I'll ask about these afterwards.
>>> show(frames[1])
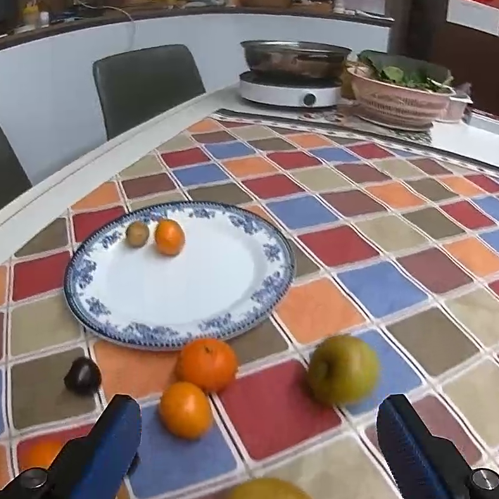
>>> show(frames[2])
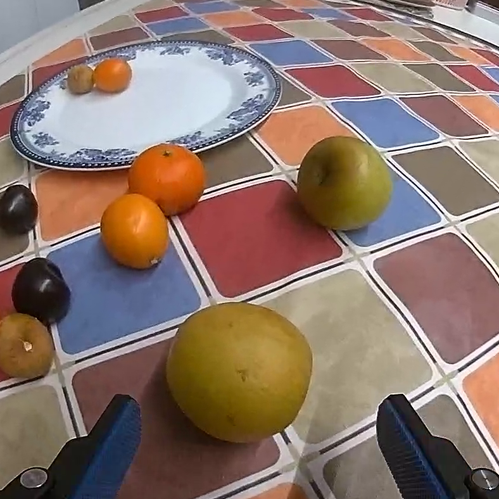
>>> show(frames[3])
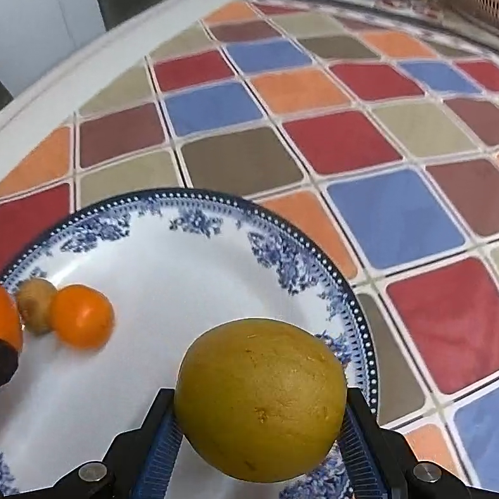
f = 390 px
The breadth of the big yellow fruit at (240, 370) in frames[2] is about 47 millimeters.
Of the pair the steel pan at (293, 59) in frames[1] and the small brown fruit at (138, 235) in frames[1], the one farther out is the steel pan.
